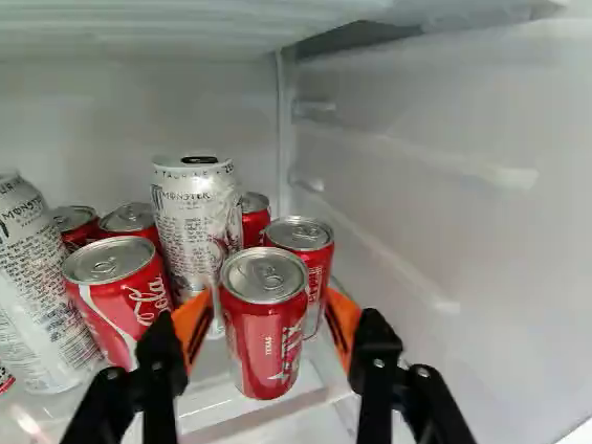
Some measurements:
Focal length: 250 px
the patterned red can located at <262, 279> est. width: 0.047 m
